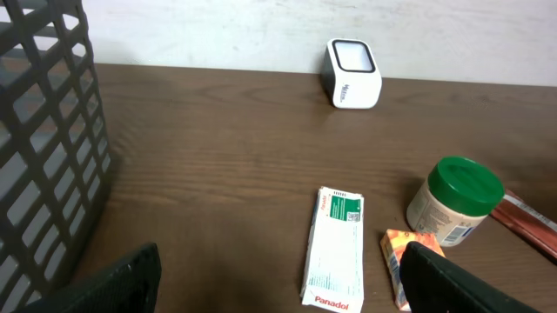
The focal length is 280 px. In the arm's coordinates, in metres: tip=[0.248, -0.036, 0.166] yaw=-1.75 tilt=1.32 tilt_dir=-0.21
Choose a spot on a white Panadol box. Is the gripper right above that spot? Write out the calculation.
White Panadol box: at (333, 277)
Going straight down, the gripper lands: below the picture
Gap right in the picture ≈ 0.069 m
Gap up in the picture ≈ 0.072 m
Picture right, in the arm's axes = (cos(yaw), sin(yaw)) = (cos(-1.75), sin(-1.75)) = (-0.178, -0.984)
Picture up, in the arm's axes = (-sin(yaw), cos(yaw)) = (0.984, -0.178)
Move = gap right × picture right + gap up × picture up = 0.069 × (-0.178, -0.984) + 0.072 × (0.984, -0.178) = (0.059, -0.081) m
Target = tip + move = (0.248, -0.036) + (0.059, -0.081) = (0.307, -0.117) m
Distance to move = √(0.059² + (-0.081)²) = 0.100 m
Lined up (within 0.02 m)? 0.100 ≥ 0.02, so no
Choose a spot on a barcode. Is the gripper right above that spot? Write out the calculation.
Barcode: at (459, 229)
Going straight down, the gripper lands: below the picture
Gap right in the picture ≈ 0.203 m
Gap up in the picture ≈ 0.121 m
Picture right, in the arm's axes = (cos(yaw), sin(yaw)) = (cos(-1.75), sin(-1.75)) = (-0.178, -0.984)
Picture up, in the arm's axes = (-sin(yaw), cos(yaw)) = (0.984, -0.178)
Move = gap right × picture right + gap up × picture up = 0.203 × (-0.178, -0.984) + 0.121 × (0.984, -0.178) = (0.083, -0.221) m
Target = tip + move = (0.248, -0.036) + (0.083, -0.221) = (0.331, -0.257) m
Distance to move = √(0.083² + (-0.221)²) = 0.236 m
Lined up (within 0.02 m)? 0.236 ≥ 0.02, so no
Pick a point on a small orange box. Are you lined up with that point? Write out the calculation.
Small orange box: at (397, 238)
Going straight down, the gripper lands: below the picture
Gap right in the picture ≈ 0.140 m
Gap up in the picture ≈ 0.115 m
Picture right, in the arm's axes = (cos(yaw), sin(yaw)) = (cos(-1.75), sin(-1.75)) = (-0.178, -0.984)
Picture up, in the arm's axes = (-sin(yaw), cos(yaw)) = (0.984, -0.178)
Move = gap right × picture right + gap up × picture up = 0.140 × (-0.178, -0.984) + 0.115 × (0.984, -0.178) = (0.088, -0.158) m
Target = tip + move = (0.248, -0.036) + (0.088, -0.158) = (0.336, -0.194) m
Distance to move = √(0.088² + (-0.158)²) = 0.181 m
Lined up (within 0.02 m)? 0.181 ≥ 0.02, so no
